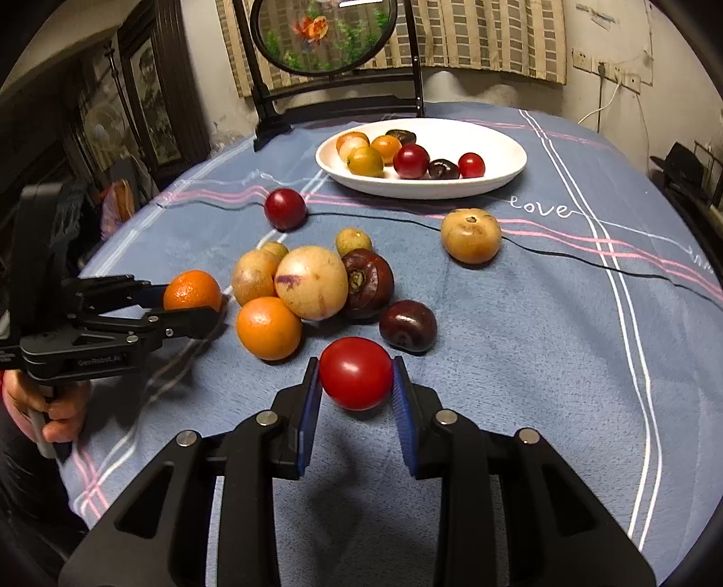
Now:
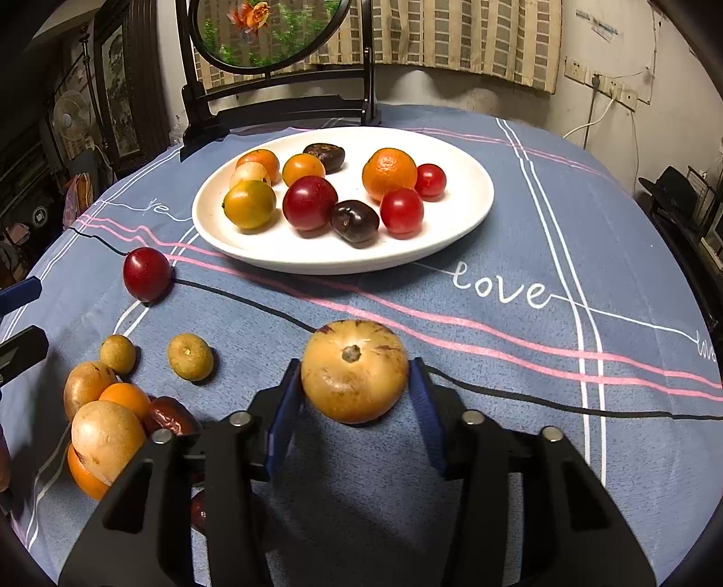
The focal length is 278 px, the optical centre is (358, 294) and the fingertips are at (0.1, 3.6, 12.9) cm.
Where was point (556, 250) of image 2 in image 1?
[571, 190]
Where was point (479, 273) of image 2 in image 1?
[525, 201]
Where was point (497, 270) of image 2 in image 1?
[536, 200]
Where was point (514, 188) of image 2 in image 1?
[539, 157]
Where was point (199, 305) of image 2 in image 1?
[339, 224]
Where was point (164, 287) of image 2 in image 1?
[302, 218]
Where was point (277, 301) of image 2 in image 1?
[404, 216]
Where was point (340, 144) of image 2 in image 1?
[411, 130]
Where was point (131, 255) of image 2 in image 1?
[273, 195]
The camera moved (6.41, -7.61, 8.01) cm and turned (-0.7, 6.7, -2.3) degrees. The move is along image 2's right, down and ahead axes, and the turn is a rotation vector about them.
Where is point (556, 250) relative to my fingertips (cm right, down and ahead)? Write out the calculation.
In image 1: (571, 190)
Lens distortion: too large to triangulate
Depth by eye ≈ 17.3 cm
Right of the camera ≈ 15.3 cm
Down from the camera ≈ -3.4 cm
Offset = (right, down, depth) − fingertips = (15.3, -3.4, 17.3) − (0.1, 3.6, 12.9) = (15.2, -7.0, 4.4) cm
Would the fingertips close on that exact spot? no
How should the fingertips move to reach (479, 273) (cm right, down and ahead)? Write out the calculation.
In image 1: (525, 201)
Lens distortion: too large to triangulate
Depth by eye ≈ 16.7 cm
Right of the camera ≈ 7.8 cm
Down from the camera ≈ -1.4 cm
Offset = (right, down, depth) − fingertips = (7.8, -1.4, 16.7) − (0.1, 3.6, 12.9) = (7.7, -5.0, 3.8) cm
Would the fingertips close on that exact spot? no
